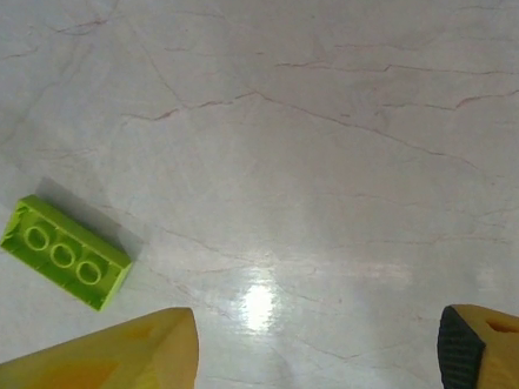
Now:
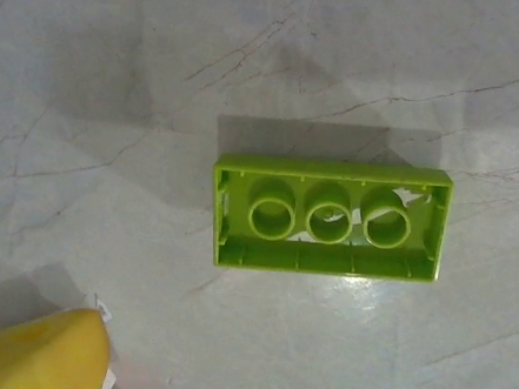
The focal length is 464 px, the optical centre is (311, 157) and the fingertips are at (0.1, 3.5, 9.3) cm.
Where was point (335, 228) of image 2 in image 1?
[65, 260]
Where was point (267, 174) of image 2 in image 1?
[41, 217]
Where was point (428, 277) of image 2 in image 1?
[97, 309]
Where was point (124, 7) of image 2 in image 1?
[22, 102]
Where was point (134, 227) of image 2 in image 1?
out of view
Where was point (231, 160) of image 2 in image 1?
[30, 201]
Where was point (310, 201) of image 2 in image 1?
[60, 240]
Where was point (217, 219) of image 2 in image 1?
[9, 224]
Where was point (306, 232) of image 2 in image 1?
[51, 254]
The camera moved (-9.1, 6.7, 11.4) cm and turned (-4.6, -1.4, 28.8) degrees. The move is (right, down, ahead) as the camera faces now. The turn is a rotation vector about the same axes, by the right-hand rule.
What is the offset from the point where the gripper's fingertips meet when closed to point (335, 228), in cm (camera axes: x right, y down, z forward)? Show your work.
In image 1: (65, 260)
Lens distortion: small
Corrected for the turn = (65, 260) rotated by (4.6, 1.4, -28.8) degrees = (152, 321)
Parallax in x = 152 - 335 = -183 px
Pixels from centre = 152 - 311 = -159 px
Depth = (focal length * move right - pixels from centre * move ahead) / parallax = (464 * (-9.1) - (-159) * 11.4) / (-183) = (-4222.4 - (-1812.6)) / (-183) = -2409.8 / (-183) = 13.2 cm
Right of the camera = (x - centre x) * depth / focal length = (335 - 311) * 13.2 / 464 = 0.7 cm
Down from the camera = (y - centre y) * depth / focal length = (228 - 157) * 13.2 / 464 = 2.0 cm
From the fingertips = (right, down, depth) - fingertips = (0.7, 2.0, 13.2) - (0.1, 3.5, 9.3) = (0.6, -1.5, 3.9) cm
If I closed now, would that point be between the fingertips? no
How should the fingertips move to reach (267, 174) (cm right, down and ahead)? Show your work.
In image 1: (41, 217)
Lens distortion: small
Corrected for the turn = (41, 217) rotated by (4.6, 1.4, -28.8) degrees = (111, 296)
Parallax in x = 111 - 267 = -156 px
Pixels from centre = 111 - 311 = -200 px
Depth = (focal length * move right - pixels from centre * move ahead) / parallax = (464 * (-9.1) - (-200) * 11.4) / (-156) = (-4222.4 - (-2280)) / (-156) = -1942.4 / (-156) = 12.5 cm
Right of the camera = (x - centre x) * depth / focal length = (267 - 311) * 12.5 / 464 = -1.2 cm
Down from the camera = (y - centre y) * depth / focal length = (174 - 157) * 12.5 / 464 = 0.5 cm
From the fingertips = (right, down, depth) - fingertips = (-1.2, 0.5, 12.5) - (0.1, 3.5, 9.3) = (-1.3, -3.0, 3.2) cm
If I closed now, would that point be between the fingertips? no
